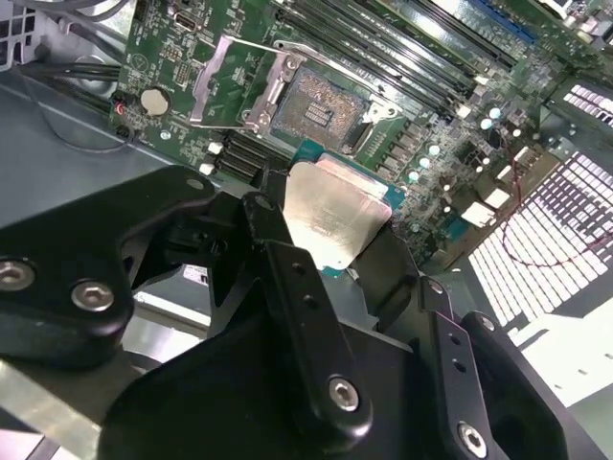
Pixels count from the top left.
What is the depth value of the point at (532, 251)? About 0.262 m.
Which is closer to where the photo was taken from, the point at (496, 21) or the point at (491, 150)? The point at (496, 21).
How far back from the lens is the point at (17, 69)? About 0.267 m.
